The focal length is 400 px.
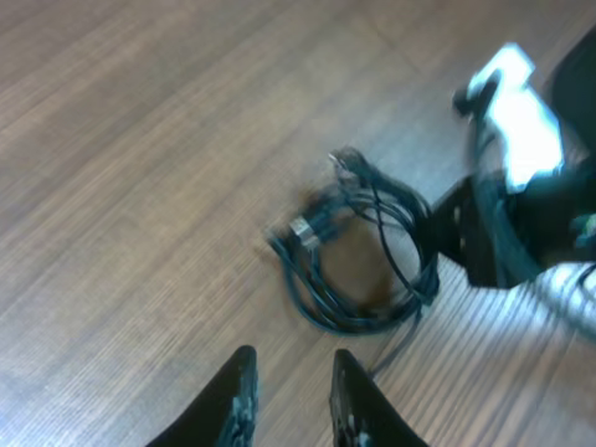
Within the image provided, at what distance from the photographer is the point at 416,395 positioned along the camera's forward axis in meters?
0.33

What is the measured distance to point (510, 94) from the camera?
0.25m

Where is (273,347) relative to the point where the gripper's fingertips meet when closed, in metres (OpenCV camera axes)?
(-0.018, 0.062, 0.217)

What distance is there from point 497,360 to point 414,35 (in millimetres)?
334

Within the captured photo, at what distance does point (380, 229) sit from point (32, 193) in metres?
0.28

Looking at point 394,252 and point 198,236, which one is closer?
point 198,236

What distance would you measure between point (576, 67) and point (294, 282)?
0.23m

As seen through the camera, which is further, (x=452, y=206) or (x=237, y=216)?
(x=237, y=216)

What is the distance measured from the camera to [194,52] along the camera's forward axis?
1.212 feet

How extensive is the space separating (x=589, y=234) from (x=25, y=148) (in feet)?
1.27

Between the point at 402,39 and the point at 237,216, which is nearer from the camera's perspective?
the point at 237,216

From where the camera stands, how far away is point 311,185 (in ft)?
1.17

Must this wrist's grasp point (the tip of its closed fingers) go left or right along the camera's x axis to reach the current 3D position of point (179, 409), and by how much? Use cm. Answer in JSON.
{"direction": "left", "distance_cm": 8.5}

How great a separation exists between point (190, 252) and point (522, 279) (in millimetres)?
232

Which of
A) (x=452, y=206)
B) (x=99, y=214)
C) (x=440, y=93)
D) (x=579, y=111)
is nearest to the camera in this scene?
(x=579, y=111)

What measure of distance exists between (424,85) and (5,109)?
1.245ft

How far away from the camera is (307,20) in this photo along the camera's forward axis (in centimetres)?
40.5

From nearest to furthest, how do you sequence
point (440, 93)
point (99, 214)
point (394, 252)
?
point (99, 214), point (394, 252), point (440, 93)

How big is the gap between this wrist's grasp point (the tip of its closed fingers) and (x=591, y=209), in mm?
185

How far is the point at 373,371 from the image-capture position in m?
0.32

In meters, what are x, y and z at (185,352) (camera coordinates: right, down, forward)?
(-0.084, 0.096, 0.299)

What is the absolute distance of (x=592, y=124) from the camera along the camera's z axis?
14.8 centimetres

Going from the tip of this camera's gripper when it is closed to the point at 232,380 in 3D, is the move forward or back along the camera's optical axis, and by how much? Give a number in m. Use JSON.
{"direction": "back", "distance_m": 0.021}

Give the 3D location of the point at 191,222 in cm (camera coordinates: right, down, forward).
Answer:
(-8.6, 0.0, 32.6)

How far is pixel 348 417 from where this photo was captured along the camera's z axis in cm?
7.2

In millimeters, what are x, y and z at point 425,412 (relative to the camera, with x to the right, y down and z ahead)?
(103, 153, 323)

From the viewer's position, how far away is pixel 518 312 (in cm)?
36.4
